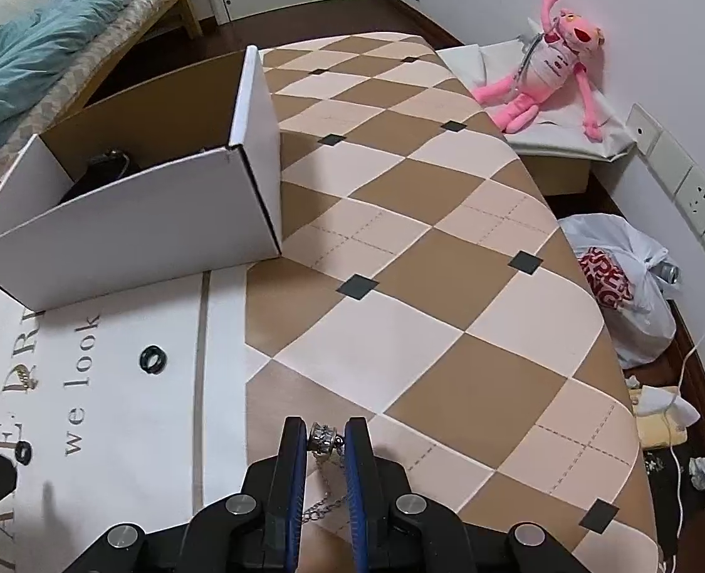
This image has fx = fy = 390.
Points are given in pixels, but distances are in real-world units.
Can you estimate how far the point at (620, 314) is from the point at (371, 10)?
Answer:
Approximately 1932 millimeters.
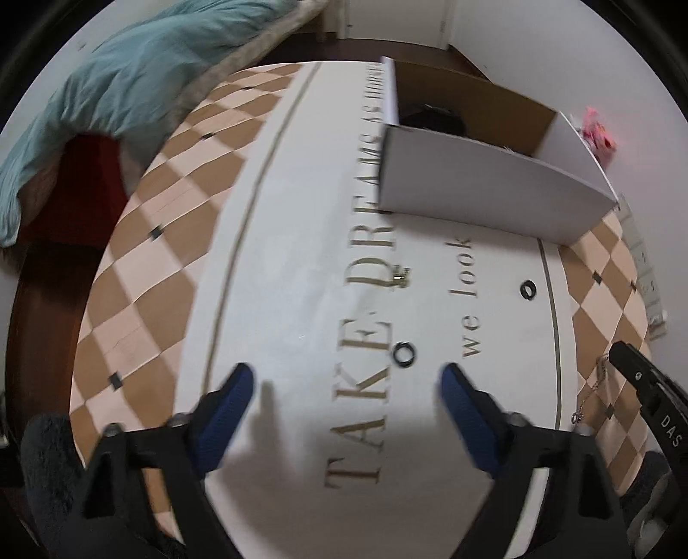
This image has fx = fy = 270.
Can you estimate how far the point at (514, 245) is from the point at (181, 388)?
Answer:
Approximately 243 millimeters.
